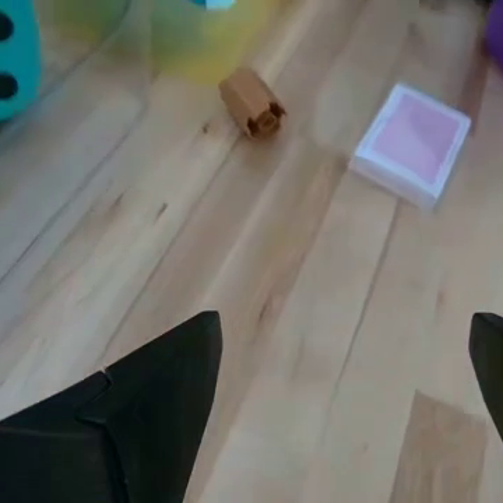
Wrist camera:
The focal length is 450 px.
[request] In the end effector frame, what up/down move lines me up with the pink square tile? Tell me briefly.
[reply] A correction of 0.02 meters up.
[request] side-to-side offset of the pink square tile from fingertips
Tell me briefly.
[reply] Looks like 0.07 meters to the right.
